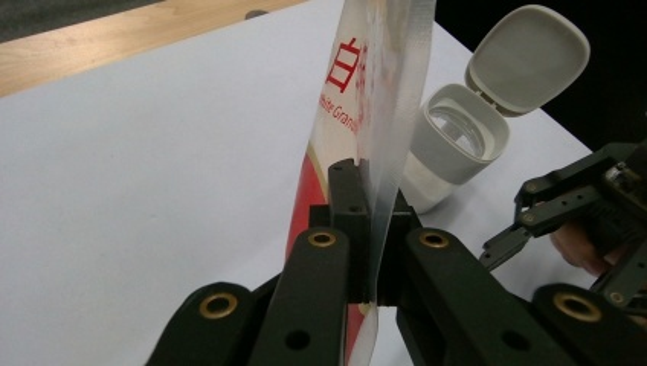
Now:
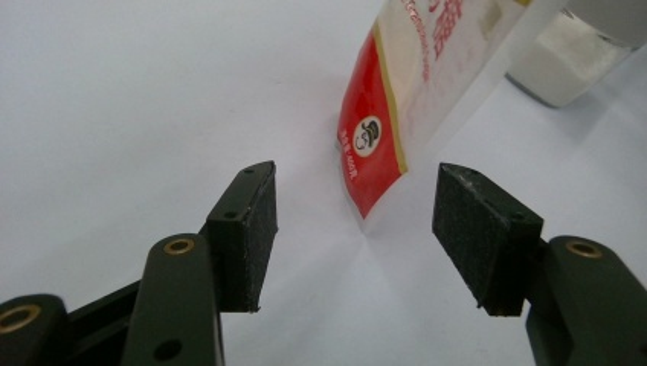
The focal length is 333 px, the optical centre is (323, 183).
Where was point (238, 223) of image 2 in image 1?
on the gripper
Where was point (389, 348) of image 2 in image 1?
out of view
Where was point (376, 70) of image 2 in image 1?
moved
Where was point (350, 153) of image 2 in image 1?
hidden
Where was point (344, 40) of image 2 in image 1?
[229, 160]
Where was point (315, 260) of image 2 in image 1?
out of view
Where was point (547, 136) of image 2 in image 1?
hidden
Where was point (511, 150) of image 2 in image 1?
hidden
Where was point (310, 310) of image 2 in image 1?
out of view
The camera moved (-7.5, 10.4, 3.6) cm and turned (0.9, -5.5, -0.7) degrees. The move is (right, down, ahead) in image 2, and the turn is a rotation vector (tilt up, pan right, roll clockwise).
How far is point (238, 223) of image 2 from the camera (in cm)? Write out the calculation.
In image 1: it moves with the camera, so can't triangulate
Estimated depth ≈ 7.3 cm
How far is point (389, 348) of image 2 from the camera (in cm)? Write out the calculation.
In image 1: out of view, so can't triangulate
Estimated depth ≈ 16.2 cm
